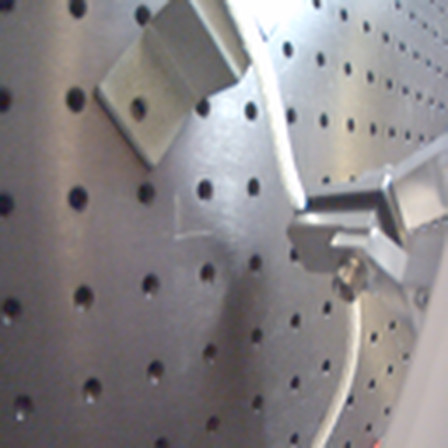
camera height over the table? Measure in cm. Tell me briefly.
The camera is at 12.1 centimetres.
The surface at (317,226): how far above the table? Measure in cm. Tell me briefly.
It's 4.0 centimetres up.
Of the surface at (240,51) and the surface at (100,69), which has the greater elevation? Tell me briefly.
It's the surface at (240,51).
